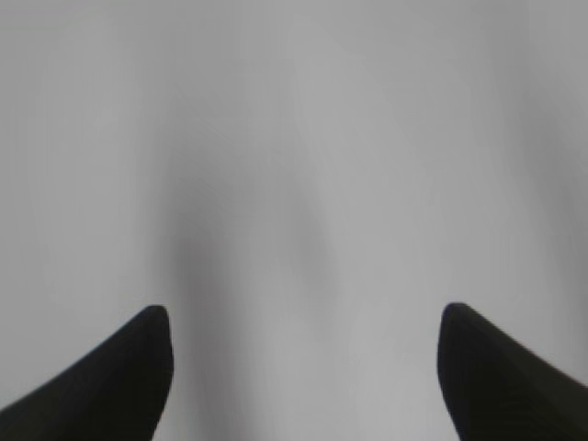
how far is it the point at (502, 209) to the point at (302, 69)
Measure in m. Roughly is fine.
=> 0.22 m
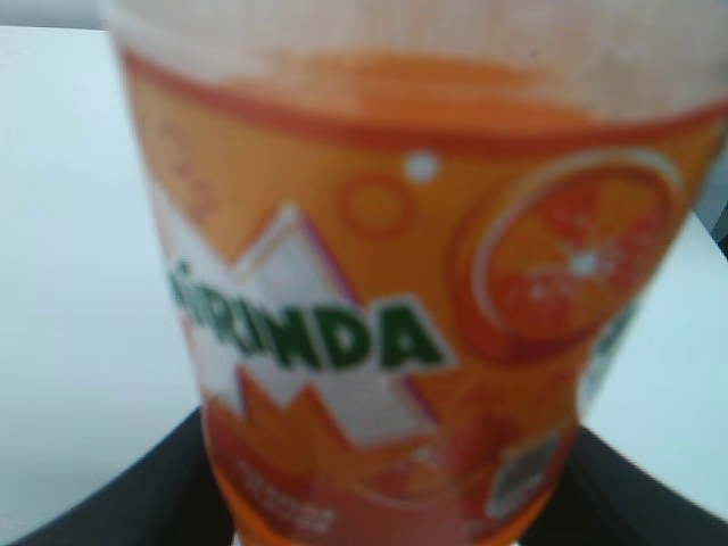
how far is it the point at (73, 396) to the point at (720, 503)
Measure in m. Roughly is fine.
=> 0.22 m
